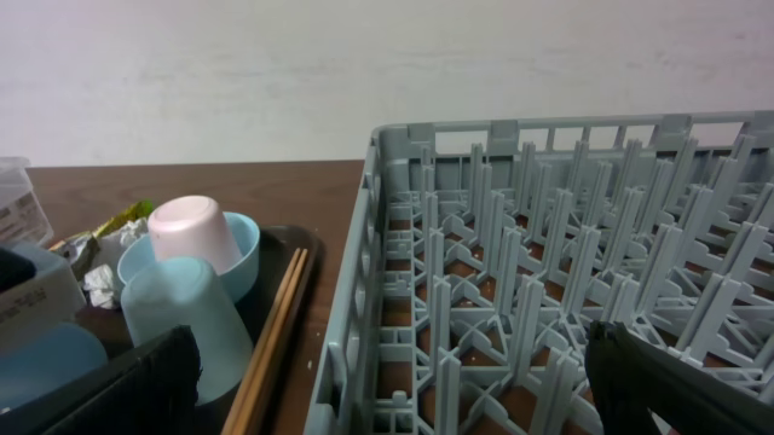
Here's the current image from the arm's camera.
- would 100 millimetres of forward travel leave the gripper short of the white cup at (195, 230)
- Yes.
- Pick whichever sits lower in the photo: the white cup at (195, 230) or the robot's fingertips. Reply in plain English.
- In the photo, the robot's fingertips appear lower than the white cup at (195, 230).
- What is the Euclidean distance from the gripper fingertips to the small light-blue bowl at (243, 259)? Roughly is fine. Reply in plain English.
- It measures 275 millimetres.
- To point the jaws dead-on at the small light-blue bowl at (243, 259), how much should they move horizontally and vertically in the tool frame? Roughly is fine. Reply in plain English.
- The gripper should go 123 millimetres to the left and 105 millimetres down.
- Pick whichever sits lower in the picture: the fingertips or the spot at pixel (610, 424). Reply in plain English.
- The spot at pixel (610, 424) is lower in the picture.
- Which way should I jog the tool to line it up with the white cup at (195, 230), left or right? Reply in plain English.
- Looks like left.
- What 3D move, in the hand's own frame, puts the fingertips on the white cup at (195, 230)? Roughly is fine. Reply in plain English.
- The hand-frame displacement from the fingertips to the white cup at (195, 230) is 151 millimetres to the left, 68 millimetres down and 205 millimetres forward.
